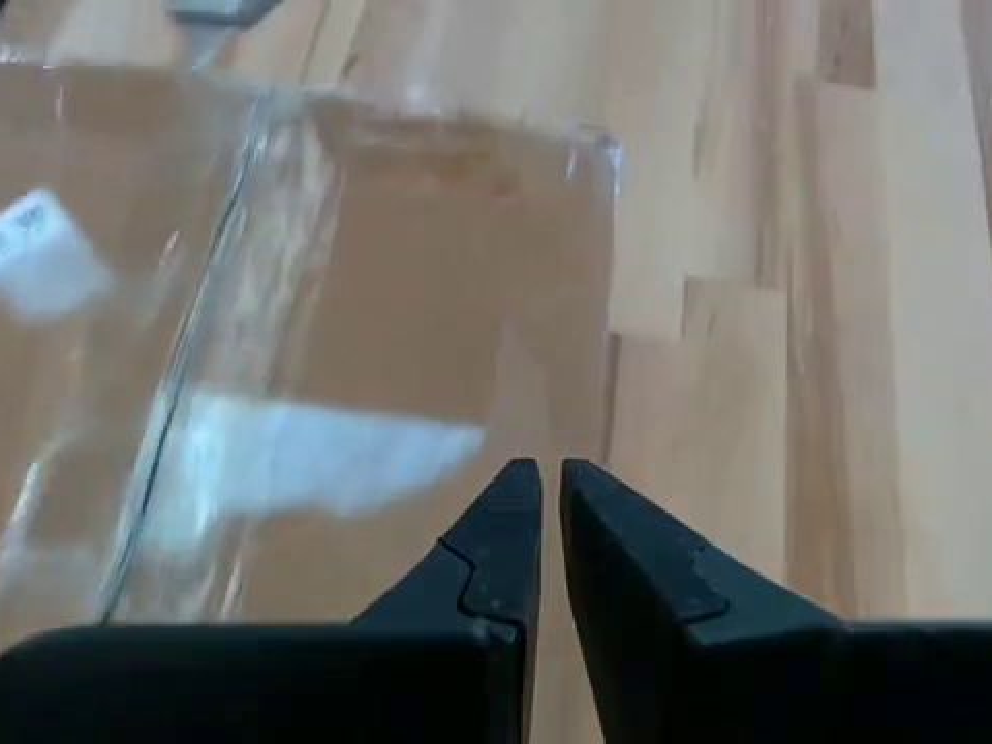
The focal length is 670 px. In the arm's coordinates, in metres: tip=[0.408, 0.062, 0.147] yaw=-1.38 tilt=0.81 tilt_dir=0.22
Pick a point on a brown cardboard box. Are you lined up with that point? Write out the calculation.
Brown cardboard box: pixel (215, 300)
Going straight down, the gripper lands at: (538, 612)
Offset right in the picture ≈ -0.131 m
Offset up in the picture ≈ 0.123 m
Picture right, in the arm's axes = (cos(yaw), sin(yaw)) = (cos(-1.38), sin(-1.38)) = (0.190, -0.982)
Picture up, in the arm's axes = (-sin(yaw), cos(yaw)) = (0.982, 0.190)
Move = offset right × picture right + offset up × picture up = -0.131 × (0.190, -0.982) + 0.123 × (0.982, 0.190) = (0.096, 0.152) m
Target = tip + move = (0.408, 0.062) + (0.096, 0.152) = (0.504, 0.214) m
Length of the move = √(0.096² + 0.152²) = 0.180 m
Lined up (within 0.02 m)? 0.180 ≥ 0.02, so no
